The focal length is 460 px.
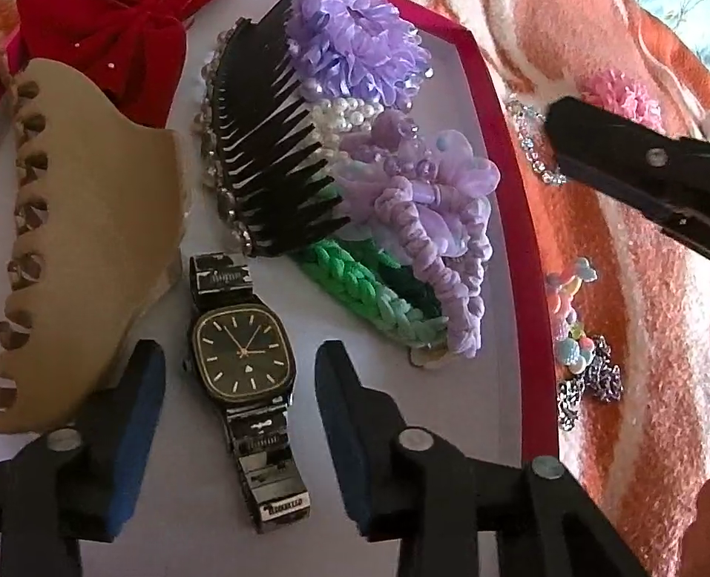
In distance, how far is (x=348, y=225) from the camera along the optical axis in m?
0.145

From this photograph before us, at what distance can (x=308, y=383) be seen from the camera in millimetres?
142

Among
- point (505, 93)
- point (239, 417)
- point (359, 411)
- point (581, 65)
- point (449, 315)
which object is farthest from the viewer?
point (581, 65)

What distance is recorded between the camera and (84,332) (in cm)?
9.3

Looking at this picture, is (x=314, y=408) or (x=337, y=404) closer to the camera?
(x=337, y=404)

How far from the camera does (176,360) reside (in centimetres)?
12.2

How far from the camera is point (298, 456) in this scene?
132 mm

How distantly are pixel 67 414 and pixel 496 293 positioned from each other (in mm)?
160

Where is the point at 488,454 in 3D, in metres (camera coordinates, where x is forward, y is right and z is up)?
(0.162, 0.053, -0.063)

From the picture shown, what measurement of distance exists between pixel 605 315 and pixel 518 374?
0.413 feet

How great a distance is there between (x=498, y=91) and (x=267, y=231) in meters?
0.234

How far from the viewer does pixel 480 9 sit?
12.86 inches

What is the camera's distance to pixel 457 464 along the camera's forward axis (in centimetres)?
7.9

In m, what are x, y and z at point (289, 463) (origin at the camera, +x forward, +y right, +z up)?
(0.123, -0.016, -0.050)

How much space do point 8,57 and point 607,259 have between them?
13.24 inches

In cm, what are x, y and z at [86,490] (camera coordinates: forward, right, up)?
(6.4, -4.4, -3.7)

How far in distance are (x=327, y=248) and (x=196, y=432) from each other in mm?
72

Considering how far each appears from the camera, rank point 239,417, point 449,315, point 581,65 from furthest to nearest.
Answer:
point 581,65, point 449,315, point 239,417

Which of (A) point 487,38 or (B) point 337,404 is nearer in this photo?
(B) point 337,404

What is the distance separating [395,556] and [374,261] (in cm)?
10.0

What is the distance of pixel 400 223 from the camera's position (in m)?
0.137

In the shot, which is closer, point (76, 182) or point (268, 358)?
point (76, 182)

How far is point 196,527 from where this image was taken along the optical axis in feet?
0.358
